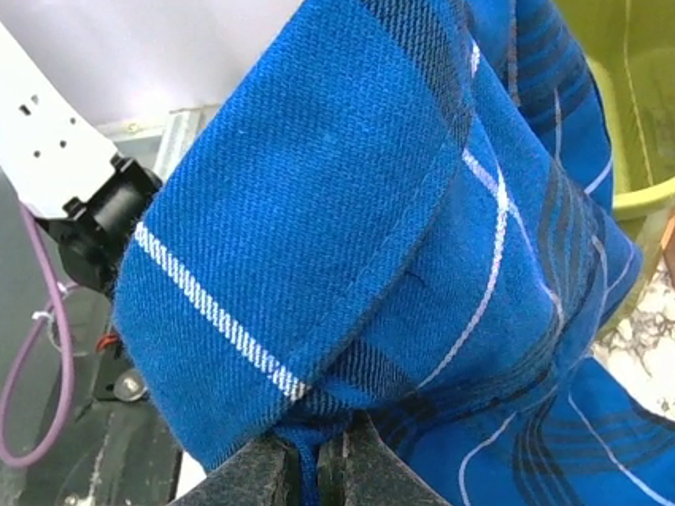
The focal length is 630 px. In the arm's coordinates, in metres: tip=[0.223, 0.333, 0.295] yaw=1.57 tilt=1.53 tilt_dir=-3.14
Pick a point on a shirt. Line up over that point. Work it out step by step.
Shirt: pixel (362, 208)
Where the gripper would land: (320, 398)
Offset right in the image ≈ 0.018 m
Offset up in the image ≈ 0.004 m
Image right, in the arm's axes = (cos(yaw), sin(yaw)) = (cos(1.57), sin(1.57)) = (0.001, 1.000)
Image up, in the arm's axes = (-sin(yaw), cos(yaw)) = (-1.000, 0.001)
Move = offset right · image right + offset up · image up = 0.018 · (0.001, 1.000) + 0.004 · (-1.000, 0.001) = (-0.004, 0.018) m
Target = tip + move = (0.223, 0.333) + (-0.004, 0.018) = (0.219, 0.351) m
Distance to move = √((-0.004)² + 0.018²) = 0.018 m
Lined up before the move (within 0.02 m)? 0.018 < 0.02, so yes
